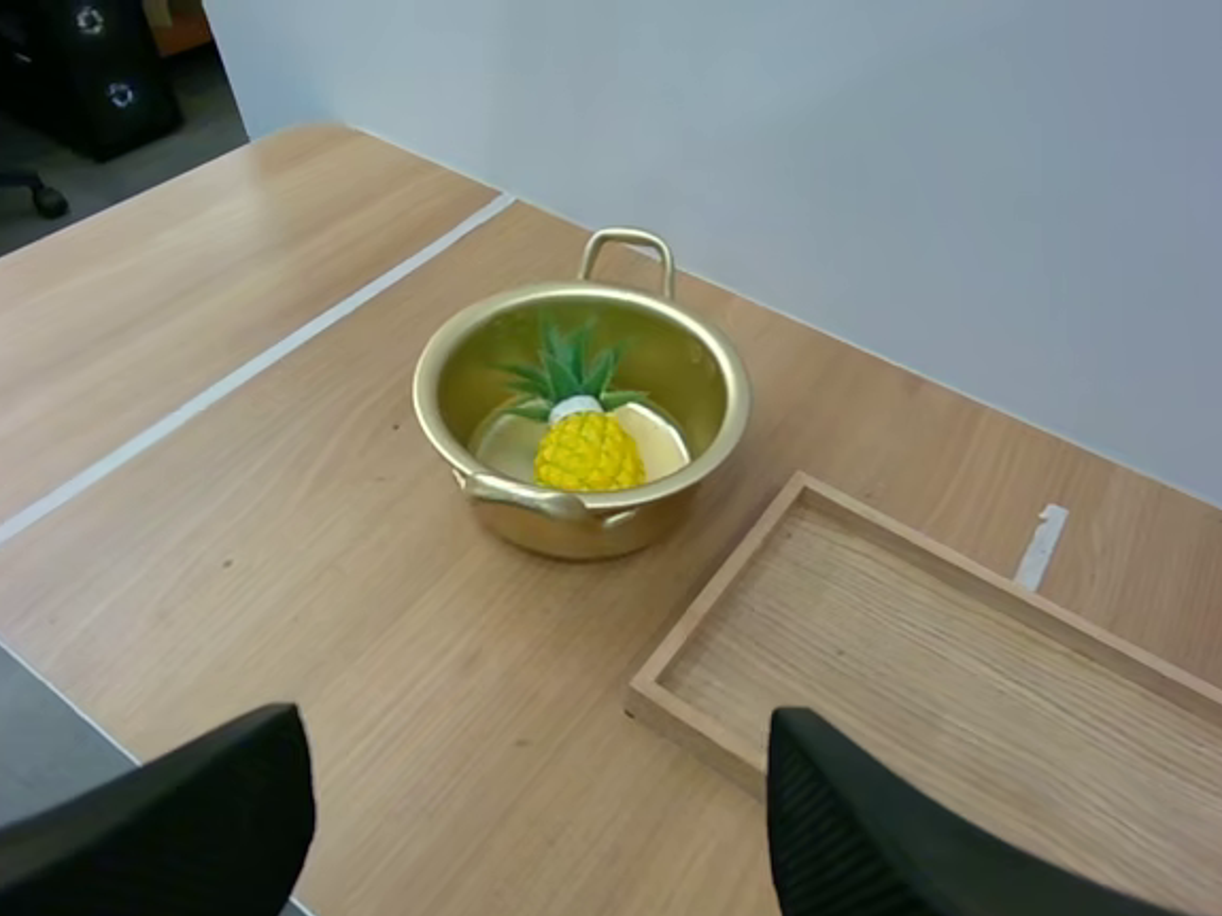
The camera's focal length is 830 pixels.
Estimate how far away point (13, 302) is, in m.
0.53
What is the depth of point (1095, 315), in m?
0.45
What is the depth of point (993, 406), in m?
0.52
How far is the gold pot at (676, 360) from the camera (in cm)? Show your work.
Actual size: about 15.7 cm
Edges: (515, 290), (668, 530)
Size in pixels = sqrt((668 - 515)^2 + (530 - 290)^2) = 285 px
Distance = focal length * actual size / size in pixels = 830 * 15.7 / 285 = 45.7 cm
